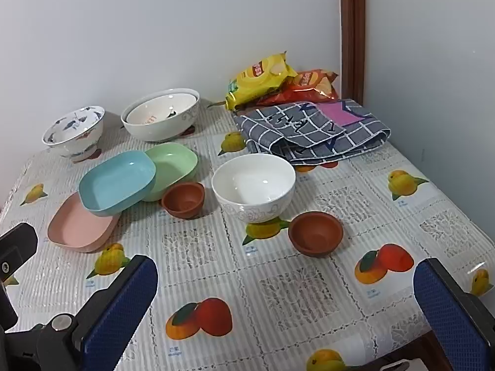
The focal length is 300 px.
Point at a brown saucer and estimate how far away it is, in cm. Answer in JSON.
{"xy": [314, 233], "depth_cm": 41.3}
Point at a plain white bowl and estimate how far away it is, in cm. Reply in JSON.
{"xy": [177, 102], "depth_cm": 72.6}
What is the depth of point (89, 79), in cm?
64.3
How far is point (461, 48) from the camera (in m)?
0.473
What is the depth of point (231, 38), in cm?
72.7
